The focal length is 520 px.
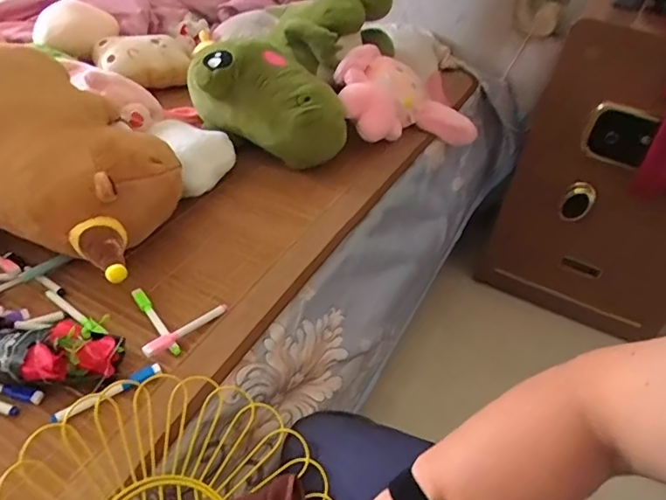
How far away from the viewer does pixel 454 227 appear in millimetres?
1042

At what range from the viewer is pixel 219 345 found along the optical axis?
1.974ft

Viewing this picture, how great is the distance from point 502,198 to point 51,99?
3.099 feet

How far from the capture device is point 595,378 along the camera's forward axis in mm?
310

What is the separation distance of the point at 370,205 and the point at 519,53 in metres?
0.551

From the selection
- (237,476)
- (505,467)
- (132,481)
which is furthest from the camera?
(237,476)

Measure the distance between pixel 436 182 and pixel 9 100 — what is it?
0.675m

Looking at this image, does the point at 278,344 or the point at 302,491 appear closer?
the point at 302,491

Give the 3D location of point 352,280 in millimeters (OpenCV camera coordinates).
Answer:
(30, 46, 793)

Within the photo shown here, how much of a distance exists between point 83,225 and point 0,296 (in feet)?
0.460

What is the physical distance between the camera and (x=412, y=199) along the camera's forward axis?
95.6 cm

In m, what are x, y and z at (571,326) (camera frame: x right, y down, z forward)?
(0.616, 0.198, 1.333)

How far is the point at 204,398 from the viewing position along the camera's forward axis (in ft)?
1.770

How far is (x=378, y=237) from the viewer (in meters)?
0.837

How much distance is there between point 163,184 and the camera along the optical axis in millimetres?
672

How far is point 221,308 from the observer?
0.629 m

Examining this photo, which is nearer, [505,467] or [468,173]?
[505,467]

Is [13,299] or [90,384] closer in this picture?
[90,384]

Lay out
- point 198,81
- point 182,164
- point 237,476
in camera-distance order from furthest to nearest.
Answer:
point 198,81, point 182,164, point 237,476

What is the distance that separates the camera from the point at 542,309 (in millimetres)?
1353

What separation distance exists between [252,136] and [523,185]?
643 millimetres

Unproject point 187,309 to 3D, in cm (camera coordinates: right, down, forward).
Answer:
(-17.9, 7.2, 63.2)

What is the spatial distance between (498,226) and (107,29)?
992mm
